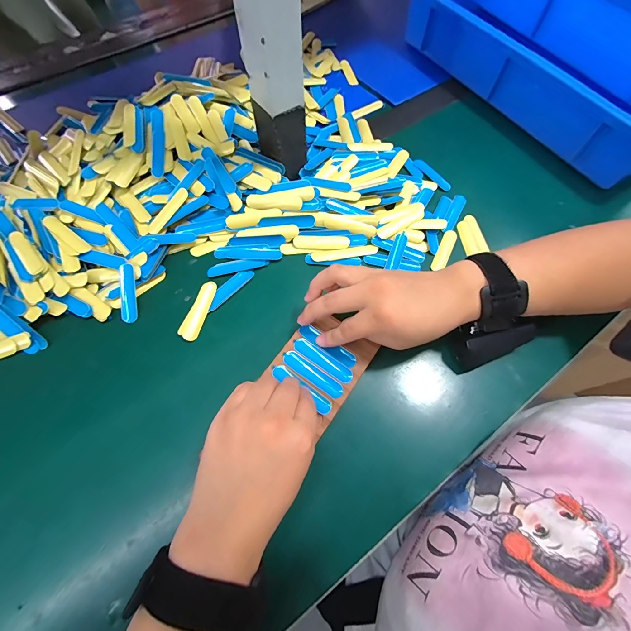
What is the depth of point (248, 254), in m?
0.34
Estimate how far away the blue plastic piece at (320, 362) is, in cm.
28.5
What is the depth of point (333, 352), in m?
0.29
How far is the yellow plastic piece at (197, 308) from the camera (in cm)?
31.7
